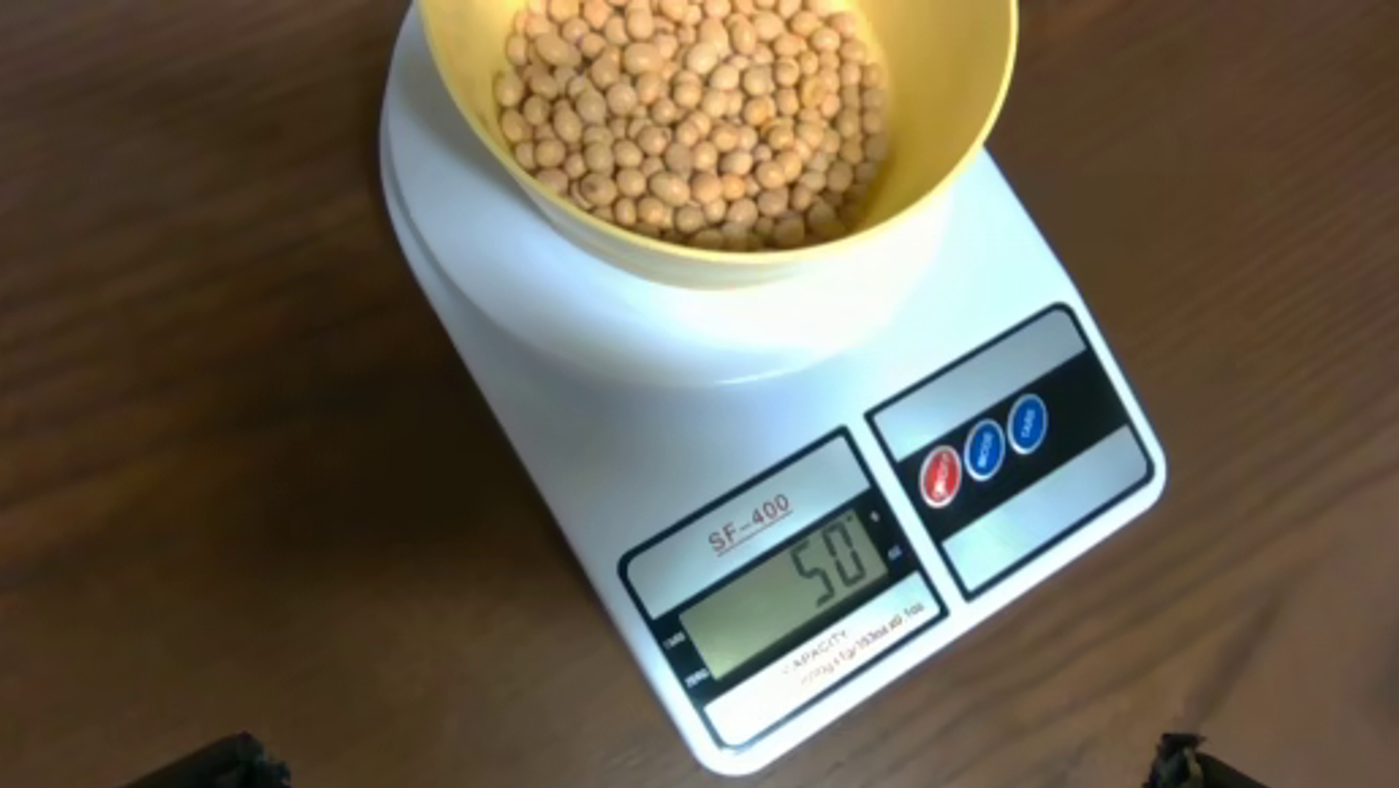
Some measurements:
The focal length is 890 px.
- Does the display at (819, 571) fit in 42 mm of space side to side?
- Yes.
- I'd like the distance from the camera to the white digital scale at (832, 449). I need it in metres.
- ~0.223 m.
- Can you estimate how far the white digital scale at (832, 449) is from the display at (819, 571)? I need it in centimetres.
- ~3.1 cm.
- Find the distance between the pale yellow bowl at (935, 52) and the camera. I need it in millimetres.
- ~201 mm.
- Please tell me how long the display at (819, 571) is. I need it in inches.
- ~2.0 in.
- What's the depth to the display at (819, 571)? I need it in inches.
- ~8.7 in.
